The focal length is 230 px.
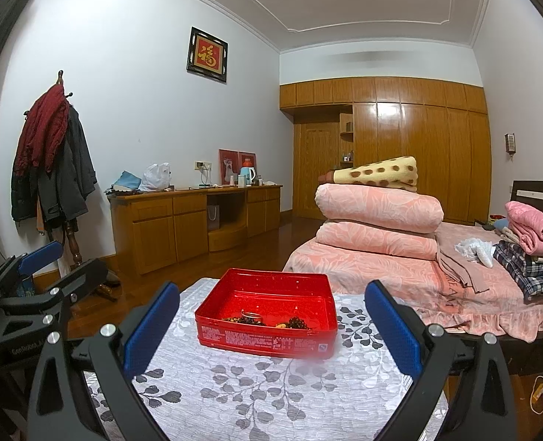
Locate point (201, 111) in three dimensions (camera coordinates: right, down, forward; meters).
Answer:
(-0.804, -1.260, 2.323)

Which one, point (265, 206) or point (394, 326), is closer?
point (394, 326)

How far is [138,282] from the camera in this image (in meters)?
1.52

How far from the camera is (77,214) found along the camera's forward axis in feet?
3.47

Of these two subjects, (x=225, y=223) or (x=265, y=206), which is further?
(x=265, y=206)

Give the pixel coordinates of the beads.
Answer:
(247,321)

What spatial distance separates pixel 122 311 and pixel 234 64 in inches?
123.12

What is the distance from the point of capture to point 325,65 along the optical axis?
10.330 ft

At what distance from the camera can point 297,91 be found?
3456 millimetres

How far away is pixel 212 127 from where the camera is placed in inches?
99.27

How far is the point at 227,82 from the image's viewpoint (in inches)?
100.87

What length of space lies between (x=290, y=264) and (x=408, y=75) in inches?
138.64

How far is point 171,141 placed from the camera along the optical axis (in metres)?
2.06

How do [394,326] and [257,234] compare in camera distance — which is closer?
[394,326]

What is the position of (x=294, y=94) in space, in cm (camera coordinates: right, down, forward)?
(39.7, -217.9, 349.6)

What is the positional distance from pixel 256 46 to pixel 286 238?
9.996ft

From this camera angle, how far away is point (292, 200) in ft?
14.43

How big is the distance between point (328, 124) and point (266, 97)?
1232 millimetres
